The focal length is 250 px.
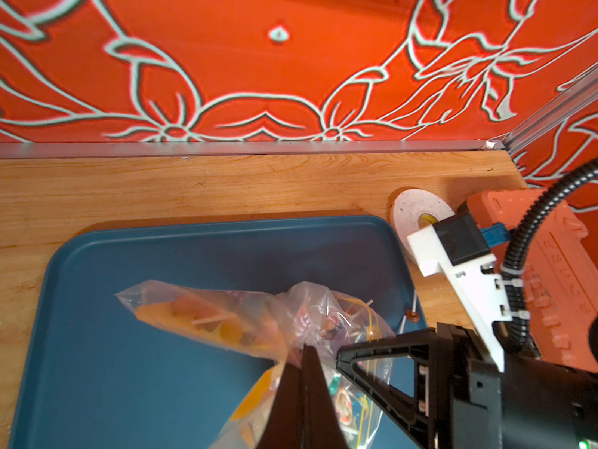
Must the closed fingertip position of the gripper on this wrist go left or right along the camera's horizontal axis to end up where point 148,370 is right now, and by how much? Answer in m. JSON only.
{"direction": "left", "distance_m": 0.134}

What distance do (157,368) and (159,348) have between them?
0.049 ft

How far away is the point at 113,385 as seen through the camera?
0.216m

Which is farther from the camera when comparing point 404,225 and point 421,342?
point 404,225

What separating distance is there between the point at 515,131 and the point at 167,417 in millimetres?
755

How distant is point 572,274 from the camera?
1.132 ft

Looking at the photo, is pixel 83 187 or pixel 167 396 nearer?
pixel 167 396

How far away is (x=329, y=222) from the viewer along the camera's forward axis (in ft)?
1.086

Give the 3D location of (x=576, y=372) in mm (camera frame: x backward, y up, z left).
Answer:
(-167, -91, -182)

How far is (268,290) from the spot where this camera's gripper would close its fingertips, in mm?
188

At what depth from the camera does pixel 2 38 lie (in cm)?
20.4

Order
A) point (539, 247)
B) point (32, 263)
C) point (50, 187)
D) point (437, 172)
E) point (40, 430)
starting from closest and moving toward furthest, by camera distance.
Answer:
point (40, 430)
point (32, 263)
point (50, 187)
point (539, 247)
point (437, 172)

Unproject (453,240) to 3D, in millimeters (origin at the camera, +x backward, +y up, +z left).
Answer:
(-181, -11, -112)

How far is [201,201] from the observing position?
0.987 ft

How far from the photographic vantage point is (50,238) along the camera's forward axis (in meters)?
0.245

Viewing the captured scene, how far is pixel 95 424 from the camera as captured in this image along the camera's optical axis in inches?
8.06

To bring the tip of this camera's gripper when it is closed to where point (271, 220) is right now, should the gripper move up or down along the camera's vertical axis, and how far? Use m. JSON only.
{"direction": "up", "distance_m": 0.053}

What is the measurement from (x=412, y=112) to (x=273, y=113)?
234mm

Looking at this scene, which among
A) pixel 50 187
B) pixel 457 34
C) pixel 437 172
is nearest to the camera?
pixel 50 187

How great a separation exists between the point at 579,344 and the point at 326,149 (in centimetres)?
39.5

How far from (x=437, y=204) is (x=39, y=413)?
490mm

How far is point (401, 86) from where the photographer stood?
35.5 centimetres

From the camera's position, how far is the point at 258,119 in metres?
0.343

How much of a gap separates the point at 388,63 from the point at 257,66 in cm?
16.8

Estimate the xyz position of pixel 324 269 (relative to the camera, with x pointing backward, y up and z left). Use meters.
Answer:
(-0.308, -0.050, -0.031)

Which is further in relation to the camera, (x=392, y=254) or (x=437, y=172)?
(x=437, y=172)

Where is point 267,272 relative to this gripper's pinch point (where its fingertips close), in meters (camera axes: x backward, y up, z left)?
(-0.191, -0.003, 0.035)
